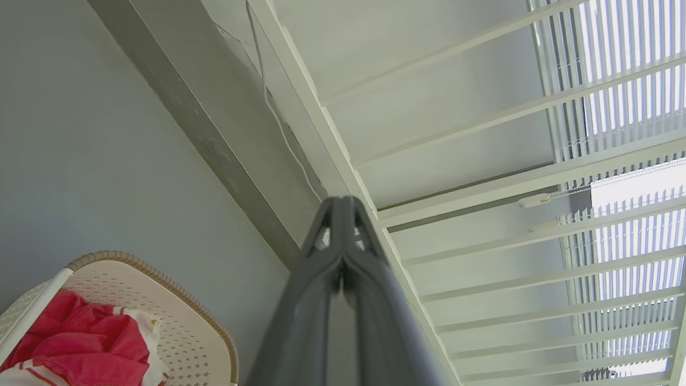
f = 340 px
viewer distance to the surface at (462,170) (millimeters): 1059
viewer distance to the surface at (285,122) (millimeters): 1030
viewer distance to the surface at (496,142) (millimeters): 989
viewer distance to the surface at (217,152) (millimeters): 722
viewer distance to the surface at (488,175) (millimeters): 1049
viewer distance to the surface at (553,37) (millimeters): 736
